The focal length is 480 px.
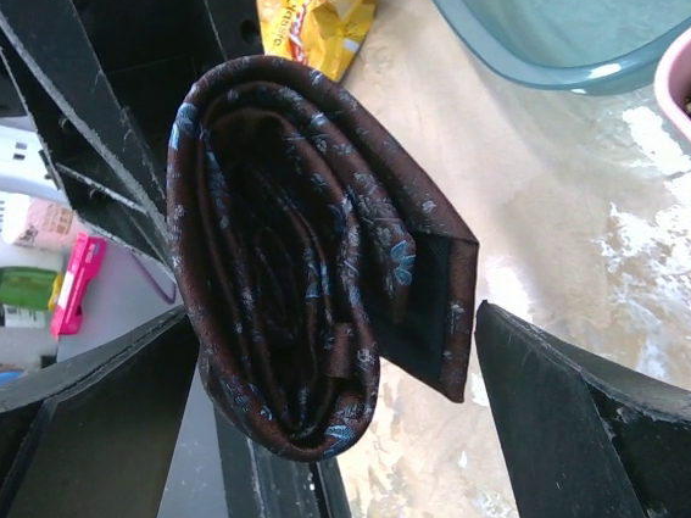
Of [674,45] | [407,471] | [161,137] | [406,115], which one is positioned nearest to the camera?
[161,137]

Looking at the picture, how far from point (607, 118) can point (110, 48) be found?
290 mm

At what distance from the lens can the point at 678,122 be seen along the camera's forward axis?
0.206 m

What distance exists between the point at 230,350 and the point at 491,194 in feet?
0.940

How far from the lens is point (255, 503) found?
0.430m

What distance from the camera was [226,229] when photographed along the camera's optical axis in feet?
0.372

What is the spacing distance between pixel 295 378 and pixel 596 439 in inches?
2.56

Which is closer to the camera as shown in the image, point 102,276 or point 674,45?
point 674,45

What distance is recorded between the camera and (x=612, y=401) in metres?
0.076

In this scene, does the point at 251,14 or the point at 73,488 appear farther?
the point at 251,14

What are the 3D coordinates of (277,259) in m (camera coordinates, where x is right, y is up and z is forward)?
(-0.019, 0.000, 0.130)

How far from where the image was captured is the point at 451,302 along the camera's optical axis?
126 mm

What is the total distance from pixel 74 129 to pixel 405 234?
12.6 cm

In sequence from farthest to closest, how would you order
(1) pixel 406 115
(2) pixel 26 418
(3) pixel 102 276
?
(3) pixel 102 276 > (1) pixel 406 115 > (2) pixel 26 418

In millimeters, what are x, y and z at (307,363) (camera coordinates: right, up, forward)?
(-9, -26, 118)

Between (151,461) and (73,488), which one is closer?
(73,488)

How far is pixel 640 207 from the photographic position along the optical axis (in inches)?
11.22

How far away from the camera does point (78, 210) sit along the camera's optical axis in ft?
0.598

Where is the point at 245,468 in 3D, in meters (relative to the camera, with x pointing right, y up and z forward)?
(-0.094, -0.196, 0.447)

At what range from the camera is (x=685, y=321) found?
0.850 feet

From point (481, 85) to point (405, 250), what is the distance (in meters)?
0.305

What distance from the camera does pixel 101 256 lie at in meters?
0.757

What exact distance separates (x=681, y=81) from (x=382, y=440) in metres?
0.295
